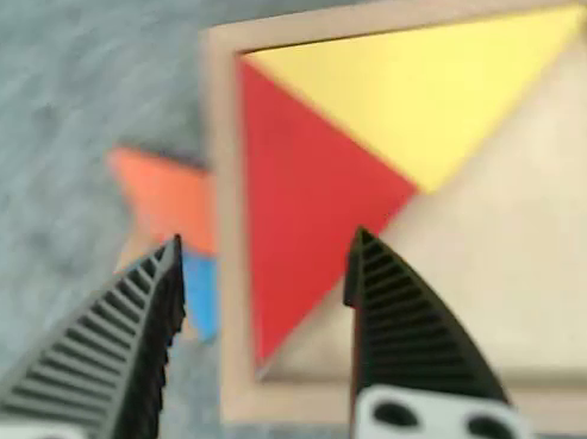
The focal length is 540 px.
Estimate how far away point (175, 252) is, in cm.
11.7
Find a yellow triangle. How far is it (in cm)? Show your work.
Pixel: (419, 95)
Edge pixels: (419, 29), (442, 182)
Apparent span = sqrt((442 - 419)**2 + (182 - 29)**2) = 155 px
Real span ~ 4.6 cm
Depth = focal length * real span / apparent span = 540 * 4.6 / 155 = 16.0 cm
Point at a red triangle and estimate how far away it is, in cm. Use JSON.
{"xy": [316, 187], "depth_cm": 16.0}
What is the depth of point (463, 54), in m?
0.157
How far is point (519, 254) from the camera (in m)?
0.154
